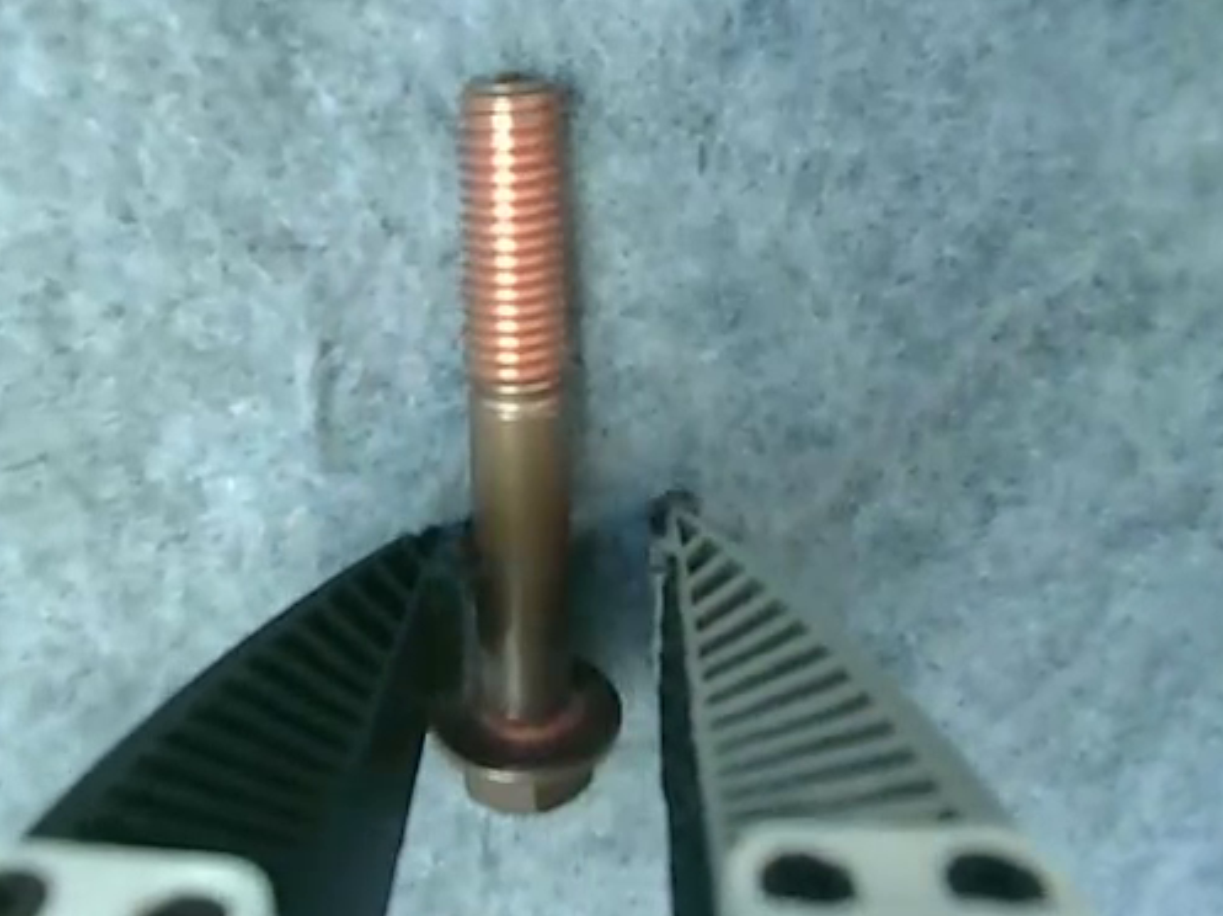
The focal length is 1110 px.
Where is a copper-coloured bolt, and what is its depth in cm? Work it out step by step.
Position in the image: (532, 727)
Opposite edges: (525, 809), (552, 86)
Size in pixels = sqrt((552 - 525)^2 + (809 - 86)^2) = 724 px
Real size ≈ 7.2 cm
Depth = focal length * real size / size in pixels = 1110 * 7.2 / 724 = 11.0 cm
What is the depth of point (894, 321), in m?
0.118
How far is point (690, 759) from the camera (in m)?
0.088
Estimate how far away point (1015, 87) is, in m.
0.108
